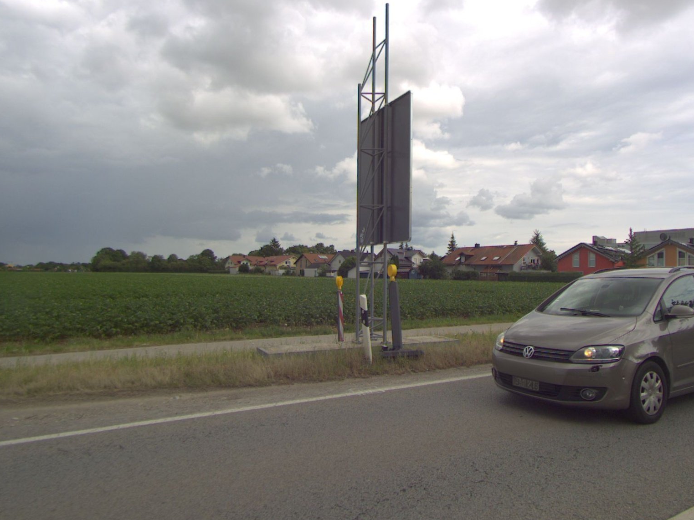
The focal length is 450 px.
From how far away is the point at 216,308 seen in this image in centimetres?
1315

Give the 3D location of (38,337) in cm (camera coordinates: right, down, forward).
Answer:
(-711, 171, 1075)

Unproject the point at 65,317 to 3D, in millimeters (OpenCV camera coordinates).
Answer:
(-6877, 1345, 11373)

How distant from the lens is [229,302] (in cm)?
1467

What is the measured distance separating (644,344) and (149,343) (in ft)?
31.8

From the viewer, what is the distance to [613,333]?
184 inches

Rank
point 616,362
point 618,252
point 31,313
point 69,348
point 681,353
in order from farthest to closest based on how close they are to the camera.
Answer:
point 618,252 → point 31,313 → point 69,348 → point 681,353 → point 616,362

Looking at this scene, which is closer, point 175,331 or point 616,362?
point 616,362

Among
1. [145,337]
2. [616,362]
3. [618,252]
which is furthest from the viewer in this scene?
[618,252]

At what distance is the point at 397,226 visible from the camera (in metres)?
7.79

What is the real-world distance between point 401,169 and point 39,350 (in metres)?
8.28

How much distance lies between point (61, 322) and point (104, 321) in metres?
0.93

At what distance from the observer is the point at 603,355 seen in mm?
4593

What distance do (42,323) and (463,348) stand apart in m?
10.4

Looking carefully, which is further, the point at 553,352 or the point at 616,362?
the point at 553,352

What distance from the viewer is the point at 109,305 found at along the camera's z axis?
42.0ft

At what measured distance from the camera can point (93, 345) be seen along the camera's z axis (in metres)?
10.2

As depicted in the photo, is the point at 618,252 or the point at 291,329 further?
the point at 618,252

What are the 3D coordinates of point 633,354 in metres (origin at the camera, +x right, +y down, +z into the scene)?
(3.03, 0.95, 4.59)

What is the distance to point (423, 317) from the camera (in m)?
15.0

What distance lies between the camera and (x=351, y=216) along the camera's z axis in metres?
9.27

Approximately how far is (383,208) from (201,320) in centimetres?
685

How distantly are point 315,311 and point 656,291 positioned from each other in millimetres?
9072
